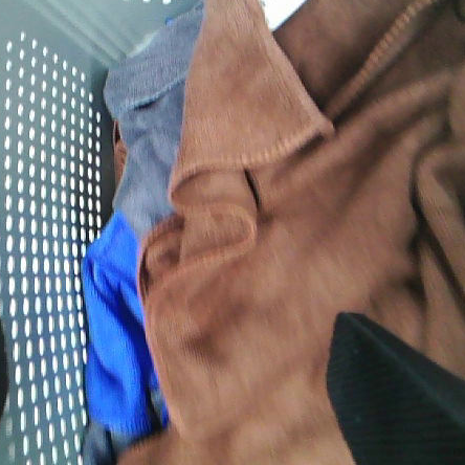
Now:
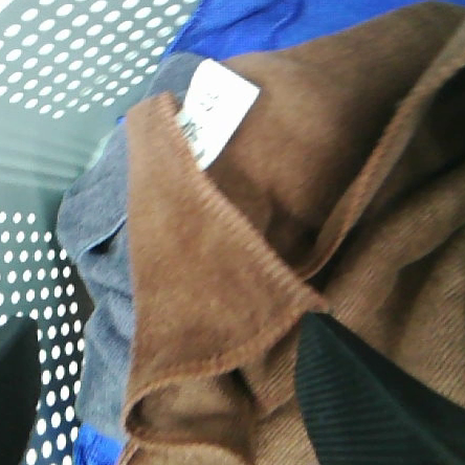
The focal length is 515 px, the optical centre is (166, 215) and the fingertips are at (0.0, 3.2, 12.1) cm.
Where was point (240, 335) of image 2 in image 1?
[266, 145]
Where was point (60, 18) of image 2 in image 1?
out of view
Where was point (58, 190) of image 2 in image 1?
[104, 64]
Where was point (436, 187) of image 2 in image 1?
[414, 81]
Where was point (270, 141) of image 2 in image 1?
[310, 33]
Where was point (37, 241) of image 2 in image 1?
[83, 96]
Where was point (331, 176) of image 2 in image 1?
[343, 67]
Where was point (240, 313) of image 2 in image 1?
[269, 133]
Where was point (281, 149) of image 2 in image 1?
[316, 39]
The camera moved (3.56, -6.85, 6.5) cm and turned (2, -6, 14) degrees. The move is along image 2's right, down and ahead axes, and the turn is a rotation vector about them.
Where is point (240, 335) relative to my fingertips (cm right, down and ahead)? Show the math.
Match in image 1: (266, 145)
Lens distortion: small
Corrected for the turn = (266, 145) rotated by (-2, 6, -14) degrees = (304, 132)
Shift in y = 132 - 335 = -203 px
Pixels from centre = 132 - 215 = -83 px
Depth = (focal length * move down - pixels from centre * move ahead) / shift = (515 * (-6.85) - (-83) * 6.5) / (-203) = (-3527.75 - (-539.5)) / (-203) = -2988.25 / (-203) = 14.7 cm
Right of the camera = (x - centre x) * depth / focal length = (240 - 166) * 14.7 / 515 = 2.1 cm
Down from the camera = (y - centre y) * depth / focal length = (335 - 215) * 14.7 / 515 = 3.4 cm
From the fingertips = (right, down, depth) - fingertips = (2.1, 3.4, 14.7) - (0.0, 3.2, 12.1) = (2.1, 0.2, 2.6) cm
Between the fingers? no
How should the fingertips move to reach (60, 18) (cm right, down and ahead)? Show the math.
Match in image 1: out of view, so can't triangulate
Depth: about 22.2 cm
Right of the camera = (x - centre x) * depth / focal length = (60 - 166) * 22.2 / 515 = -4.6 cm
Down from the camera = (y - centre y) * depth / focal length = (18 - 215) * 22.2 / 515 = -8.5 cm
From the fingertips = (right, down, depth) - fingertips = (-4.6, -8.5, 22.2) - (0.0, 3.2, 12.1) = (-4.6, -11.7, 10.1) cm
Between the fingers? no
